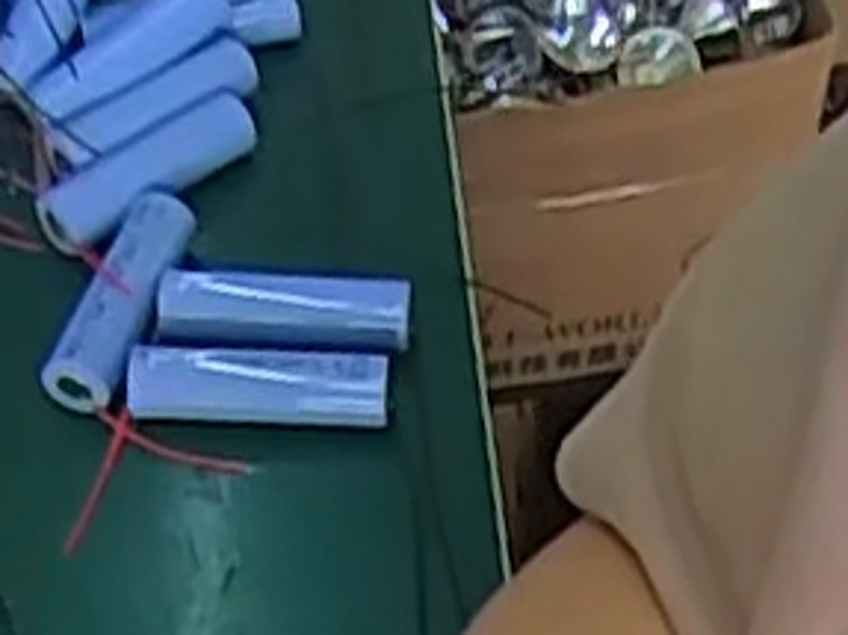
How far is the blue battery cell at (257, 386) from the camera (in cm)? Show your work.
Edge pixels: (126, 382), (388, 392)
Real size ≈ 6.6 cm
Size in pixels = √((388 − 126)² + (392 − 382)²) = 262 px
Focal length ≈ 1840 px
Depth = focal length × real size / size in pixels = 1840 × 6.6 / 262 = 46.4 cm
